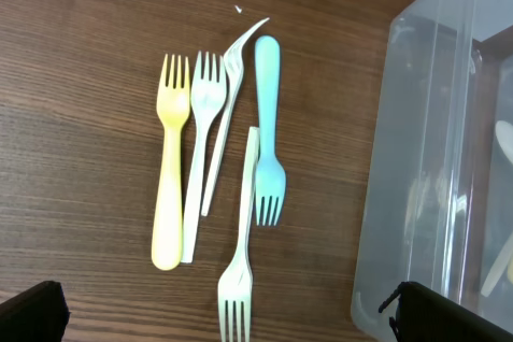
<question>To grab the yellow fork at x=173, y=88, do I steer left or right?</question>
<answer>left</answer>
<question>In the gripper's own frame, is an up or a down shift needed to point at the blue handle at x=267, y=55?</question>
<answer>up</answer>
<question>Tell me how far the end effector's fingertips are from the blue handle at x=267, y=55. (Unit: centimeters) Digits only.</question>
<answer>23.9</answer>
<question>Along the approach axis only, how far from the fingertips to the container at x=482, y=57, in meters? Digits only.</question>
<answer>0.304</answer>
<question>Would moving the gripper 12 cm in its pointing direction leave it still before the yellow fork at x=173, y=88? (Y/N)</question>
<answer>Y</answer>
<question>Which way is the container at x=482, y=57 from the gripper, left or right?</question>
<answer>right</answer>
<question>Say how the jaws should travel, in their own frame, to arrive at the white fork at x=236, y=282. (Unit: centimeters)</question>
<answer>0.3 to the right / 11.6 down / 13.0 forward</answer>
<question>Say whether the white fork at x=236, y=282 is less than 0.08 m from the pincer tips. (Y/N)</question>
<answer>N</answer>
